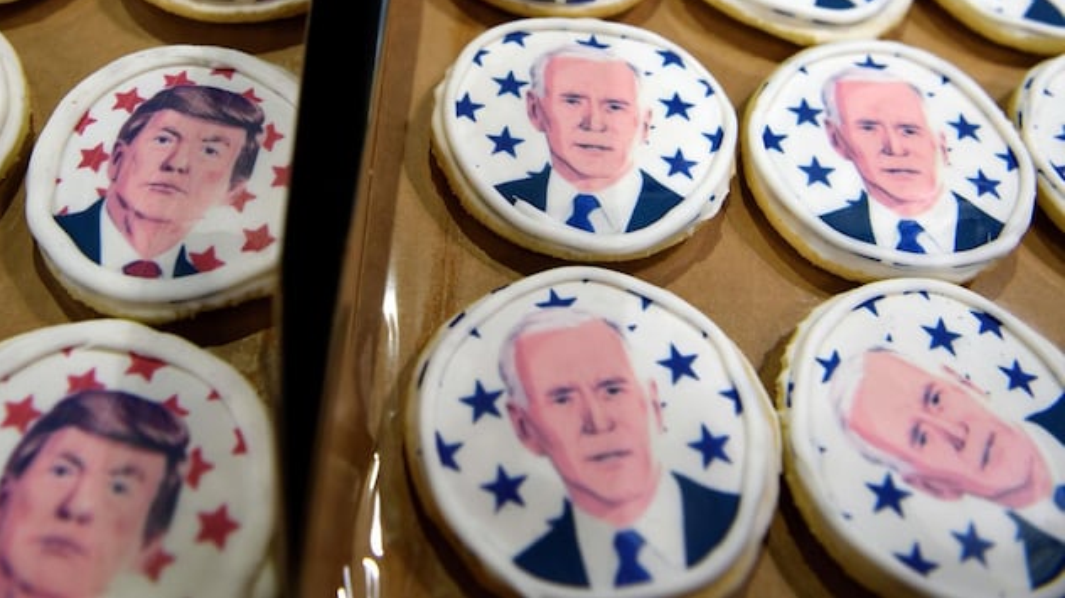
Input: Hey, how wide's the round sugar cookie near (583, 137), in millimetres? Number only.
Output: 75
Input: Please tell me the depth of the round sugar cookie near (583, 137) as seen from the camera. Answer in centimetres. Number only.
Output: 33.8
